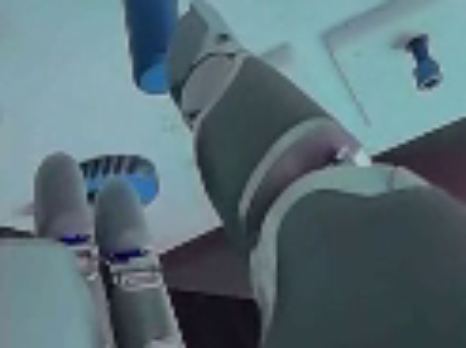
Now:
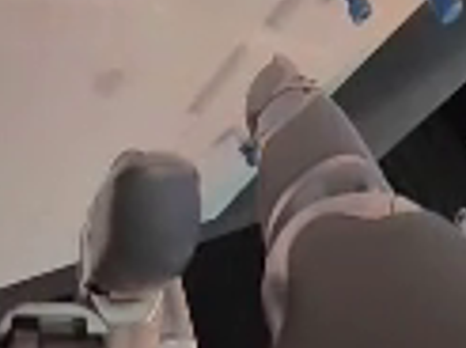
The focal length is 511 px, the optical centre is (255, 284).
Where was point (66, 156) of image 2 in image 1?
[37, 57]
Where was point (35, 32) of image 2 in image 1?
out of view
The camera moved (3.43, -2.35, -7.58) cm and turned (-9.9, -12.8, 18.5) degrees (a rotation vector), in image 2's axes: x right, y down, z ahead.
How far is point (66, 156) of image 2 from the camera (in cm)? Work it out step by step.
Same point in image 1: (37, 57)
Lens distortion: too large to triangulate
Depth by eye ≈ 26.4 cm
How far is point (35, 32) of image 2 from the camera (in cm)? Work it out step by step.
Same point in image 1: out of view, so can't triangulate
Depth by eye ≈ 17.6 cm
